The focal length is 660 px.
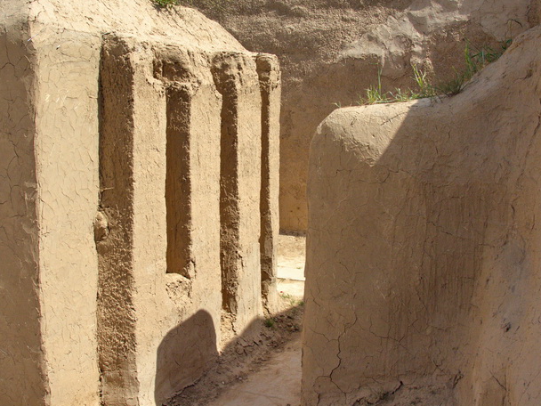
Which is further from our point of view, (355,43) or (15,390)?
(355,43)

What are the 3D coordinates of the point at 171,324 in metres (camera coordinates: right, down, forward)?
(-0.64, 0.78, 4.24)

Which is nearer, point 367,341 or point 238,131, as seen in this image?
point 367,341

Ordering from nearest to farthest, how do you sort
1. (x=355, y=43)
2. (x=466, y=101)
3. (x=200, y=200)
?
(x=466, y=101)
(x=200, y=200)
(x=355, y=43)

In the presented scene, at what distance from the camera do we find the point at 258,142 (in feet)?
17.2

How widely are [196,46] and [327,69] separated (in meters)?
3.81

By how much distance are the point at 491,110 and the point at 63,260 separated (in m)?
2.34

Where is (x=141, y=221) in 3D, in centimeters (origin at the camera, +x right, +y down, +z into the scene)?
(-76, 11, 389)

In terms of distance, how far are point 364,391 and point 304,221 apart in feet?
16.9

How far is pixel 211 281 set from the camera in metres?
4.69

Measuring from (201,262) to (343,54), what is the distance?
4.44 metres

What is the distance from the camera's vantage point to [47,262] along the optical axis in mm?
3460

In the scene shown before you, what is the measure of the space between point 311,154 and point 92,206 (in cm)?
131

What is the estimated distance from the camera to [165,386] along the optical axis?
4.24 m

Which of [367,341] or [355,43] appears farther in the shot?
[355,43]

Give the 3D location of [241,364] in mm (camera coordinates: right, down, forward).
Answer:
(-214, 1191, 4861)

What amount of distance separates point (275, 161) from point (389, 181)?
2.47m

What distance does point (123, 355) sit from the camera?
389 cm

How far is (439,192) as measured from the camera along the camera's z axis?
10.3 feet

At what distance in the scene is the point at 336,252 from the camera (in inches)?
135

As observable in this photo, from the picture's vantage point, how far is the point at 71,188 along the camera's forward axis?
363 cm

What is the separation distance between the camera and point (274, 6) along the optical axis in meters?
8.30

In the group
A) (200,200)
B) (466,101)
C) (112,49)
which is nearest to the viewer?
(466,101)
